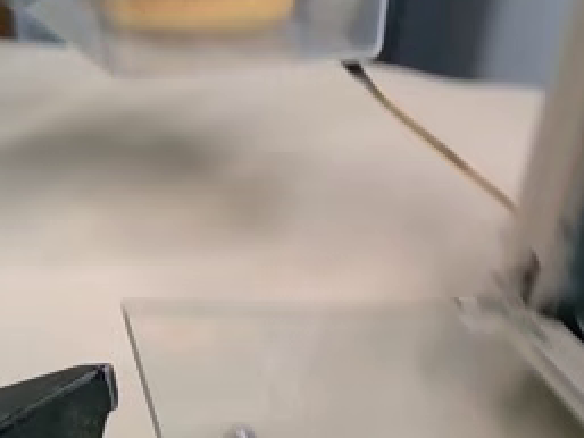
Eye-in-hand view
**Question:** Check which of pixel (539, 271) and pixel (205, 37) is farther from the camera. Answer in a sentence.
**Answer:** Between pixel (539, 271) and pixel (205, 37), the more distant from the lens is pixel (205, 37).

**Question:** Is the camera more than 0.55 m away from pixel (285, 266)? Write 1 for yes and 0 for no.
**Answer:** 0

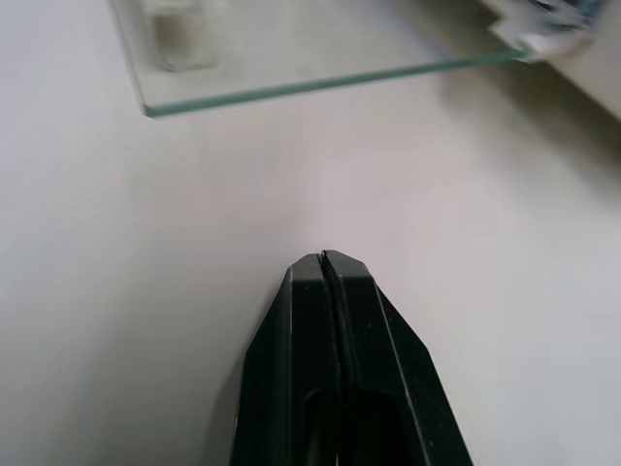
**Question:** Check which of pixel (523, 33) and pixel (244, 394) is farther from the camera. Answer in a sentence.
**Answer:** Between pixel (523, 33) and pixel (244, 394), the more distant from the lens is pixel (523, 33).

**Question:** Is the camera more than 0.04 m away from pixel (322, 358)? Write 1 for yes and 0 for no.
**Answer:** 1

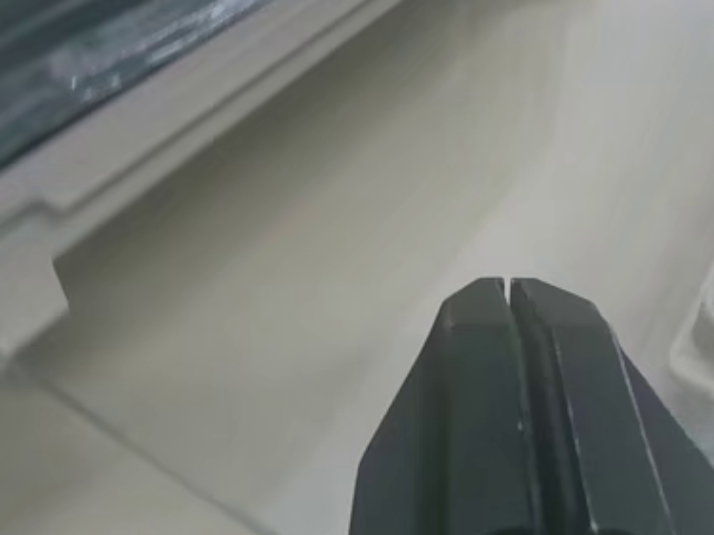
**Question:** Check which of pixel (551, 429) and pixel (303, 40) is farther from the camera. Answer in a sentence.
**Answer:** Between pixel (551, 429) and pixel (303, 40), the more distant from the lens is pixel (303, 40).

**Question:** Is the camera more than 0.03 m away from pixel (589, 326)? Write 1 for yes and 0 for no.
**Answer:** 1

